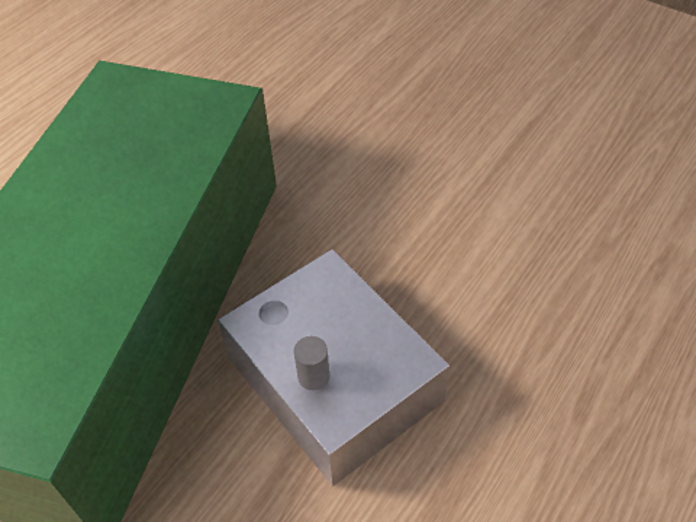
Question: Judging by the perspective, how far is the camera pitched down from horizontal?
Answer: Around 52°.

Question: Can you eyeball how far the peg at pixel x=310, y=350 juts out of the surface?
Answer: Around 0.023 meters.

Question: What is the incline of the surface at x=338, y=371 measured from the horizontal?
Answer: Around 0°.

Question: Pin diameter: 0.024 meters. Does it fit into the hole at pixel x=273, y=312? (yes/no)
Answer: No.

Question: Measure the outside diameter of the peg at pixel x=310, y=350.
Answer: Around 0.015 meters.

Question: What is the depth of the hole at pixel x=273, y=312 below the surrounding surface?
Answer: Around 0.004 meters.

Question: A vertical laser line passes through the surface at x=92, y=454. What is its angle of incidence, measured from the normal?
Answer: Around 90°.

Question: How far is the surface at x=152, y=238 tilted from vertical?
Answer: Around 90°.

